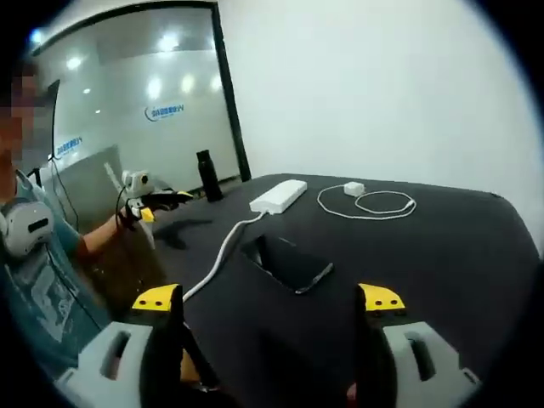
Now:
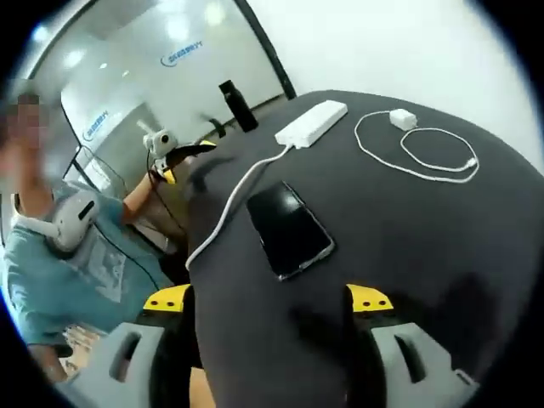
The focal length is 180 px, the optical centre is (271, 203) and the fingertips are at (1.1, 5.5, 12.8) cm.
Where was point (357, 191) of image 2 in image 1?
[332, 235]
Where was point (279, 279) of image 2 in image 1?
[295, 293]
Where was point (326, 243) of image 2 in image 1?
[326, 263]
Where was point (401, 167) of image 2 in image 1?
[358, 216]
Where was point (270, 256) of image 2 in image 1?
[281, 279]
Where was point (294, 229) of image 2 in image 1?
[295, 260]
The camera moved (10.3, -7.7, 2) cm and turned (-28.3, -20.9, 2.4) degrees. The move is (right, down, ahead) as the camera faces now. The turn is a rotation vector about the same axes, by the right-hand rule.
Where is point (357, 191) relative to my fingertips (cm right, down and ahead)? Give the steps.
In image 1: (332, 235)
Lens distortion: small
With the camera's turn undone = (332, 235) rotated by (28.3, 20.9, -2.4) degrees = (426, 134)
Parallax in x = 426 - 357 = 69 px
Pixels from centre = 426 - 271 = 155 px
Depth = (focal length * move right - pixels from centre * move ahead) / parallax = (180 * 10.3 - 155 * 2) / 69 = (1854 - 310) / 69 = 1544 / 69 = 22.4 cm
Right of the camera ~ 11.7 cm
Down from the camera ~ -1.6 cm
Offset = (right, down, depth) - fingertips = (11.7, -1.6, 22.4) - (1.1, 5.5, 12.8) = (10.6, -7.1, 9.6) cm
Between the fingers? no
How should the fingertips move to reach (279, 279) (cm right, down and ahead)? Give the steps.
In image 1: (295, 293)
Lens distortion: small
With the camera's turn undone = (295, 293) rotated by (28.3, 20.9, -2.4) degrees = (365, 199)
Parallax in x = 365 - 279 = 86 px
Pixels from centre = 365 - 271 = 94 px
Depth = (focal length * move right - pixels from centre * move ahead) / parallax = (180 * 10.3 - 94 * 2) / 86 = (1854 - 188) / 86 = 1666 / 86 = 19.4 cm
Right of the camera ~ 0.9 cm
Down from the camera ~ 8.7 cm
Offset = (right, down, depth) - fingertips = (0.9, 8.7, 19.4) - (1.1, 5.5, 12.8) = (-0.2, 3.2, 6.6) cm
Between the fingers? no
